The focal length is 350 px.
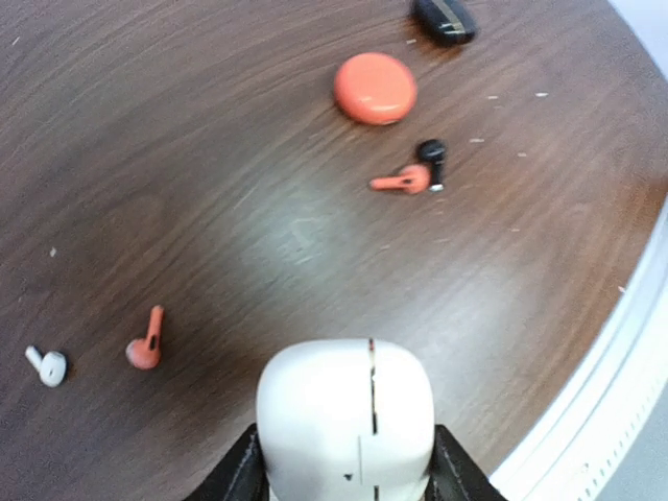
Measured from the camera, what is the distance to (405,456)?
7.2 cm

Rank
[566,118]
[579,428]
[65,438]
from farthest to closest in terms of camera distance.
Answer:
[566,118] → [579,428] → [65,438]

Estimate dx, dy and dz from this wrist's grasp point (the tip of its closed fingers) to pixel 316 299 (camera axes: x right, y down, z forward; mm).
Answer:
(-15, -33, 94)

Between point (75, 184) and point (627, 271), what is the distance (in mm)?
427

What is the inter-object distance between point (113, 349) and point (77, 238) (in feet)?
0.220

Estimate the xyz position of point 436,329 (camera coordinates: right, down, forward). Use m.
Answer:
(0.055, 0.040, 0.199)

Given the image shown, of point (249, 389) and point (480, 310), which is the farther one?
point (480, 310)

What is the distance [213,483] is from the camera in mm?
61

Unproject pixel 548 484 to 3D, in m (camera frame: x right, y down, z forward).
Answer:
(0.158, 0.172, 0.201)

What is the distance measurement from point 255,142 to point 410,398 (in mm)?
167

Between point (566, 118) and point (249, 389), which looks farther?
point (566, 118)

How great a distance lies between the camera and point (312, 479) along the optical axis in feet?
0.237

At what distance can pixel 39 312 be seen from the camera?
0.152 meters

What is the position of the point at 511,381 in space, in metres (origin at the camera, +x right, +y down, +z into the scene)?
(0.112, 0.080, 0.205)

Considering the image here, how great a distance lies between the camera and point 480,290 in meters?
0.208

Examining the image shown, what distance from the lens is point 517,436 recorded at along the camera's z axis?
0.202m

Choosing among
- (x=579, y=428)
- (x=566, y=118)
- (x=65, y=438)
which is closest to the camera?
(x=65, y=438)

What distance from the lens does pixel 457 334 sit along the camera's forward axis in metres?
0.201

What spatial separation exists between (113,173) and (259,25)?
140 mm

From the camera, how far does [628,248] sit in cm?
24.8

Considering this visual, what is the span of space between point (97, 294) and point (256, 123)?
135mm

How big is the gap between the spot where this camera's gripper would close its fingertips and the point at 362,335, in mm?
98

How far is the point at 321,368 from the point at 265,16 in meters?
0.242

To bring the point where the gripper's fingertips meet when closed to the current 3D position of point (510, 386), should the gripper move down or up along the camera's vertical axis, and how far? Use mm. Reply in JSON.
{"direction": "down", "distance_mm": 30}

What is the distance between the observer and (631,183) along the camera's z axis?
0.263m

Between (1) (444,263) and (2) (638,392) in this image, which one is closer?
(1) (444,263)

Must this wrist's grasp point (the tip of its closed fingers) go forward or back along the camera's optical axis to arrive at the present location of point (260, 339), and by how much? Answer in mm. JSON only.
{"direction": "forward", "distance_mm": 86}
